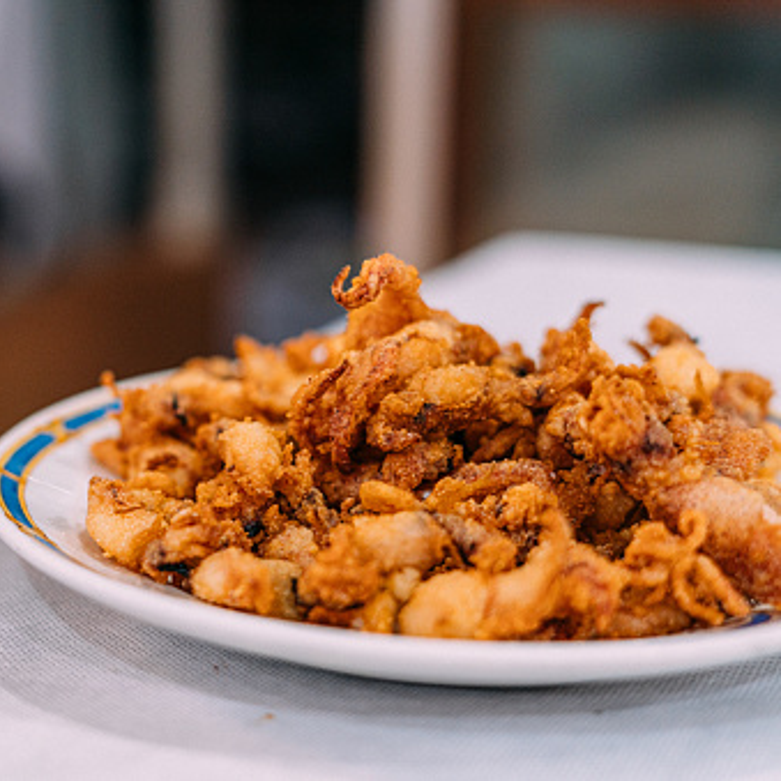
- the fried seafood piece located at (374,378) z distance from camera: 48 centimetres
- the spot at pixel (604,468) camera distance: 45 centimetres
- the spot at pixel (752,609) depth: 44 centimetres
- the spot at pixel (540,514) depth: 45 centimetres
